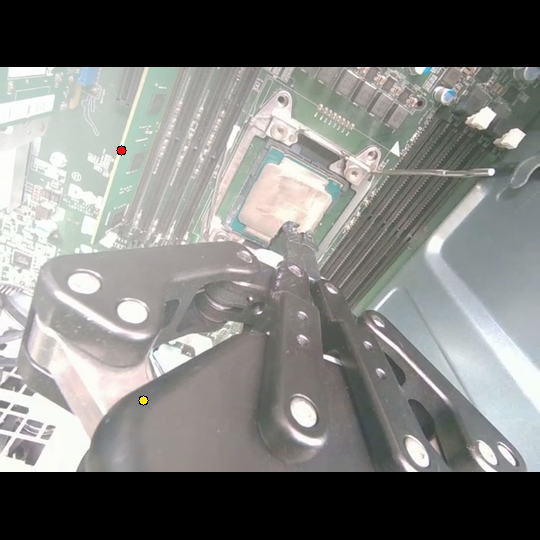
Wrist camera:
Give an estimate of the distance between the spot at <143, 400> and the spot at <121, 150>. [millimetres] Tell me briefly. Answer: They're about 123 millimetres apart.
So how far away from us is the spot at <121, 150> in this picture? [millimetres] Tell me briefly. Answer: Depth: 145 millimetres.
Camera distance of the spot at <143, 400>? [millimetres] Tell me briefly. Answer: I'd say 56 millimetres.
